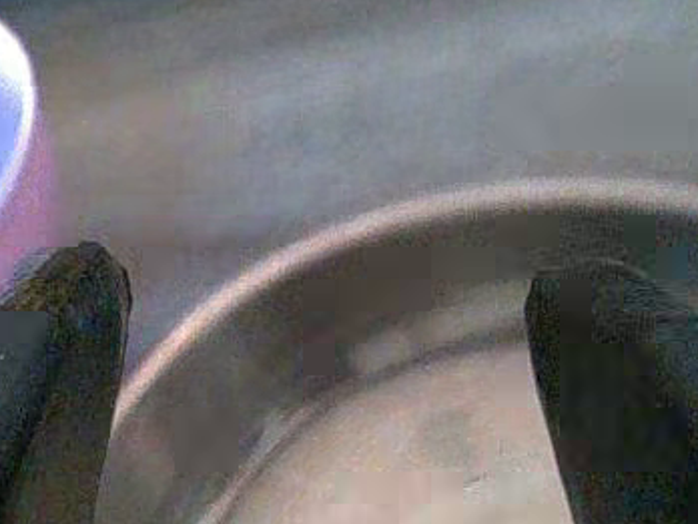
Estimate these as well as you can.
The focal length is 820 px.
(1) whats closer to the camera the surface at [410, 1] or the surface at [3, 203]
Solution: the surface at [3, 203]
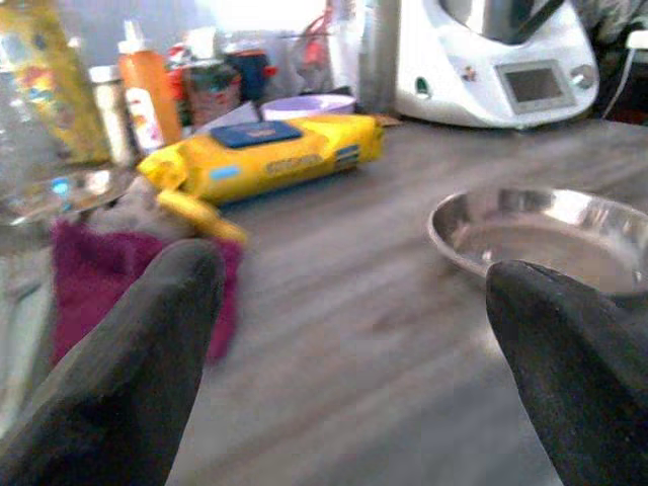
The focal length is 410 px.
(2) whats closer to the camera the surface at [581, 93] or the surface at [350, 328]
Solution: the surface at [350, 328]
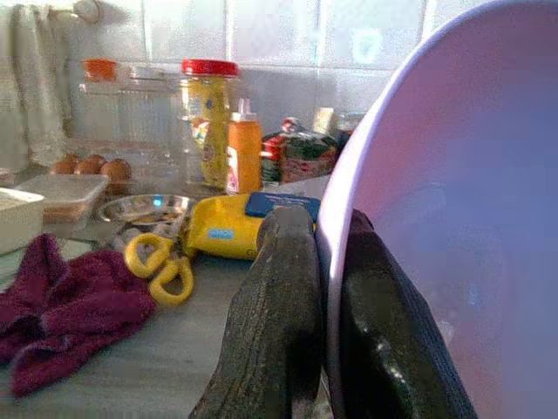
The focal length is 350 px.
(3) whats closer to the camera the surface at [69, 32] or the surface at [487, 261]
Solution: the surface at [487, 261]
